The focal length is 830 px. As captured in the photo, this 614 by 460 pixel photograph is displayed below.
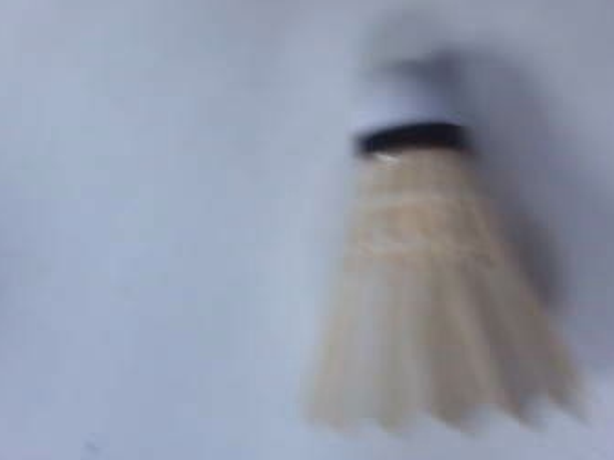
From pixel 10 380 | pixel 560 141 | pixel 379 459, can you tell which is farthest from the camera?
pixel 10 380

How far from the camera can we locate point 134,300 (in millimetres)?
243

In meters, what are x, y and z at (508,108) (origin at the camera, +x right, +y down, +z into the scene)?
(0.052, -0.031, 0.214)

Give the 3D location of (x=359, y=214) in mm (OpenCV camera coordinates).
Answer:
(13, -4, 212)

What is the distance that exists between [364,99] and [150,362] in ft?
0.33

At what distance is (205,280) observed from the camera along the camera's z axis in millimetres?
237

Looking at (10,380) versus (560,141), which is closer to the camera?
(560,141)

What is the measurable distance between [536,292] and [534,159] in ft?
0.11

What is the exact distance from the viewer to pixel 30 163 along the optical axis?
24.5cm

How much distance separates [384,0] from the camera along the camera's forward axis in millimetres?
218

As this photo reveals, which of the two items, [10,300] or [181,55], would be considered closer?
[181,55]

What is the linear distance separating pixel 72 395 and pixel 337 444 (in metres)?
0.08

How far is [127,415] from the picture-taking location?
0.813ft

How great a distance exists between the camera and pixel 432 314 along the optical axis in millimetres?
180

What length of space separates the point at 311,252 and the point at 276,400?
4.4cm

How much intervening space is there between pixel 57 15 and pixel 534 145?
139 mm

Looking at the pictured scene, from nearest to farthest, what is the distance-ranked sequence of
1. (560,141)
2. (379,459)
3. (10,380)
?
(560,141)
(379,459)
(10,380)

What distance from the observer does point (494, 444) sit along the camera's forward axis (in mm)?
226

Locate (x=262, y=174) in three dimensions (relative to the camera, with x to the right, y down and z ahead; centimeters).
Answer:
(-1.2, -1.6, 23.0)

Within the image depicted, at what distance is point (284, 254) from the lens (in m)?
0.23

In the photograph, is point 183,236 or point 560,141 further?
point 183,236

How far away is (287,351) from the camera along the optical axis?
23.5 centimetres

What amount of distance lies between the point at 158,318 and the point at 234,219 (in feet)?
0.12
